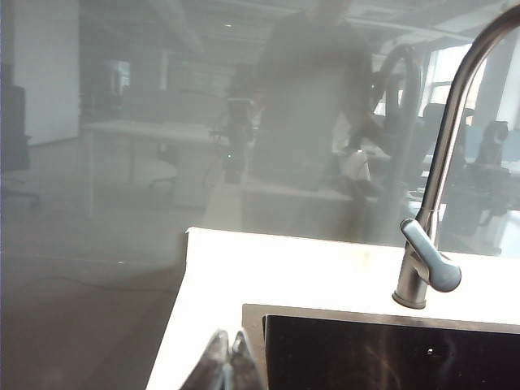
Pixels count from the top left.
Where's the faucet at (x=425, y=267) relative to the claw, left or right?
right

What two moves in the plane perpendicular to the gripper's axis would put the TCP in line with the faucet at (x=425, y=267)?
21.1 cm right, 23.5 cm down

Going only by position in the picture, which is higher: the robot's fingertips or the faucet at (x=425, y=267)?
the faucet at (x=425, y=267)

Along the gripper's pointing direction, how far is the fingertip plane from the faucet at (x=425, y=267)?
~31.2 cm

